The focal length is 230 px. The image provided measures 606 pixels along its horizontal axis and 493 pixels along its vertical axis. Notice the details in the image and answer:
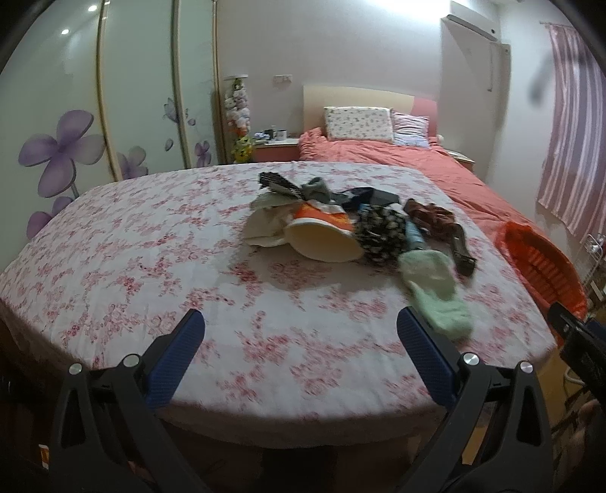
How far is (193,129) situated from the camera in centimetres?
157.2

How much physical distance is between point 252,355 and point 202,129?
2105mm

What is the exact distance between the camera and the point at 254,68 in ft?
5.91

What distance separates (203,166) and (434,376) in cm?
216.3

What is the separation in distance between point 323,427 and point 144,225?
41.0 centimetres

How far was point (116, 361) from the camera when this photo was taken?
0.15 metres

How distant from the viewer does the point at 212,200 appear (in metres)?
0.41

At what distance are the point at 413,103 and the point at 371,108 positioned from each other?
0.54 m

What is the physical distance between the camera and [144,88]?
0.88 m

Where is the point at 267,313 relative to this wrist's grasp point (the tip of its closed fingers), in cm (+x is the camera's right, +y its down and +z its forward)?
(-3.2, 2.7, 8.4)

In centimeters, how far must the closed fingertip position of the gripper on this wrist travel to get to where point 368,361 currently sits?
9.2

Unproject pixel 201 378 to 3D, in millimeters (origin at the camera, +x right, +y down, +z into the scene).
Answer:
(-82, 106, 156)

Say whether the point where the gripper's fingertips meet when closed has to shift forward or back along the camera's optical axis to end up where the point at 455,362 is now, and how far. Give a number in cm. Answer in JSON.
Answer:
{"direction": "back", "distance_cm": 6.6}

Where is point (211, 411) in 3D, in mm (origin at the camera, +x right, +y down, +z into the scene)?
(-68, 124, 135)

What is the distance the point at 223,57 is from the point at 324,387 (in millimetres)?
2698

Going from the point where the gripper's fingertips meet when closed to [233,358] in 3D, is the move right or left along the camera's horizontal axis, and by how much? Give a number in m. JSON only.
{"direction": "left", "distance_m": 0.058}

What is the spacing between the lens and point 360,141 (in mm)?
1921

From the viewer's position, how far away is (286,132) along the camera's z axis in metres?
2.14

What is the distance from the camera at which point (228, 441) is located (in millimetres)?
134

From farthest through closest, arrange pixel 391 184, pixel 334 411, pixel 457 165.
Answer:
pixel 457 165 → pixel 391 184 → pixel 334 411

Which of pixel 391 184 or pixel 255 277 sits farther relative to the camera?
pixel 391 184

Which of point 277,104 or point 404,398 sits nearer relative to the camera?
point 404,398

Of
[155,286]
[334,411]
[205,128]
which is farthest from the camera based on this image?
[205,128]

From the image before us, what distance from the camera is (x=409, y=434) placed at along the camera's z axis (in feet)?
0.47

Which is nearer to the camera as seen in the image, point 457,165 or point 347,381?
point 347,381

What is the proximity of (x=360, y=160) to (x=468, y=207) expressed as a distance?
2.615ft

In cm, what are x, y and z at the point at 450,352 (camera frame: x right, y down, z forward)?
(5.7, 4.0, 7.0)
